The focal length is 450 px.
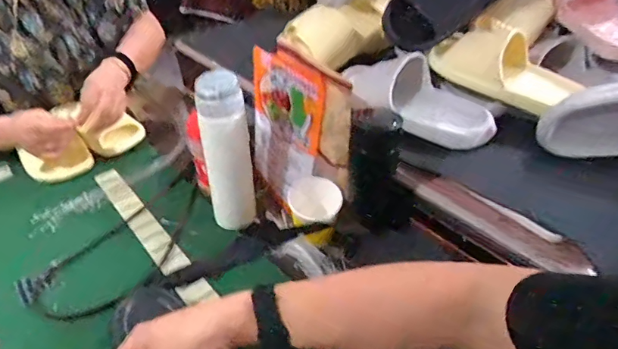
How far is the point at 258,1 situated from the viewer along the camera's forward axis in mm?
1191

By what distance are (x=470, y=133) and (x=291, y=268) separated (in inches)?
12.07

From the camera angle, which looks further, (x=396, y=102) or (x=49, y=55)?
(x=49, y=55)

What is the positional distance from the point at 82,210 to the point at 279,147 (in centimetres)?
33.9

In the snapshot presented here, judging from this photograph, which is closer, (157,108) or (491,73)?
(491,73)

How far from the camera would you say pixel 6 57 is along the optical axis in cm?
88.1

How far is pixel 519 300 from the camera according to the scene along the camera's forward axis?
1.259 ft

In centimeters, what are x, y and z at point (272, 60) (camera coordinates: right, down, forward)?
(-5.2, -16.3, 65.0)

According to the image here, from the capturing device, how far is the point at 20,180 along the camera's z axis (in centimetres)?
79.1

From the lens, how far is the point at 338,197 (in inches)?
24.16

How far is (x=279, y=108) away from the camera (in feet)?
2.22

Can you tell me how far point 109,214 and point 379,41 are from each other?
0.56m

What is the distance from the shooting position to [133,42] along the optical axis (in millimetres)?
1007

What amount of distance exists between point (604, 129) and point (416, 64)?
0.27m

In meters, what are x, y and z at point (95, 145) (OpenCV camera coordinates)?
(-0.404, -0.055, 0.861)

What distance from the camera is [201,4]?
5.968 ft

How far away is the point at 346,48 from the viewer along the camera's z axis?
90.6 cm

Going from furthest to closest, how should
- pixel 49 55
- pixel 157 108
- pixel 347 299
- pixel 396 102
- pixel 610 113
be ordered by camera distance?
pixel 157 108 > pixel 49 55 > pixel 396 102 > pixel 610 113 > pixel 347 299

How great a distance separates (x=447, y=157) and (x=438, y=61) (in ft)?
0.61

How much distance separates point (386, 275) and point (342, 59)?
0.60 metres

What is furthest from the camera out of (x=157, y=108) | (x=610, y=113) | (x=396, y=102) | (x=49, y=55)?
(x=157, y=108)

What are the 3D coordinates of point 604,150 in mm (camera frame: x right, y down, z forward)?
(384, -31, 591)
